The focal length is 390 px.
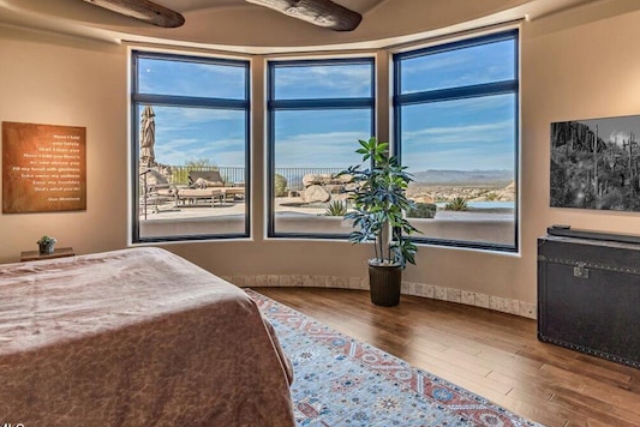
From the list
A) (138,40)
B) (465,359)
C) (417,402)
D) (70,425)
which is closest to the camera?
(70,425)

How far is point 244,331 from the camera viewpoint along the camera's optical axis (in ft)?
6.15

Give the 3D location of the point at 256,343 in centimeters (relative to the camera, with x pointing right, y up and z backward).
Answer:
(-30, -61, -188)

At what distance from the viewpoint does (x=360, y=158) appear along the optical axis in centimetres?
489

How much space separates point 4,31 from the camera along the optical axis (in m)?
3.75

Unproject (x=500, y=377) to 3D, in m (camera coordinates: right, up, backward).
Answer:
(1.22, -1.11, -2.71)

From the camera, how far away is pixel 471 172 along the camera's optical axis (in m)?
4.27

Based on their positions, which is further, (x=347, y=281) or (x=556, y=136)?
(x=347, y=281)

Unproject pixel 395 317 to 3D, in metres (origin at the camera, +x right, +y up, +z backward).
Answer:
(0.74, -1.01, -3.88)

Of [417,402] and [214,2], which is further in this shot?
[214,2]

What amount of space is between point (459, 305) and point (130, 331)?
3483 mm

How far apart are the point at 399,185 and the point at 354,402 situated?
91.8 inches

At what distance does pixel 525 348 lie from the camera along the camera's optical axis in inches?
125

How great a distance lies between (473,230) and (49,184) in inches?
176

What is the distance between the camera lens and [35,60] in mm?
3918

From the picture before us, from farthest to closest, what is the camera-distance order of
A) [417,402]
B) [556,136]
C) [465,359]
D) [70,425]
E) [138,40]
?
[138,40], [556,136], [465,359], [417,402], [70,425]

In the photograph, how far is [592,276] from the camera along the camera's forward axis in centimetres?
302

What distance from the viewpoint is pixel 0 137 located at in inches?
150

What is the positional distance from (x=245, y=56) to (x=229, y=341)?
4.04 m

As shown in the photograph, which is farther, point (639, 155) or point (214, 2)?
point (214, 2)

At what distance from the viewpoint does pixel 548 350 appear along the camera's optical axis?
3.13 metres

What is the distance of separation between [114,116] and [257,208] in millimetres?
1927

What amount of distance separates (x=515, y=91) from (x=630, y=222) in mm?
1587
